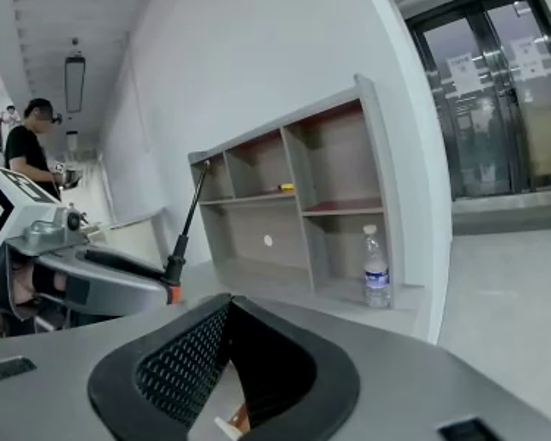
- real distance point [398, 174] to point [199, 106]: 98.8cm
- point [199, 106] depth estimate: 102.9cm
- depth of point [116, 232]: 119.8cm
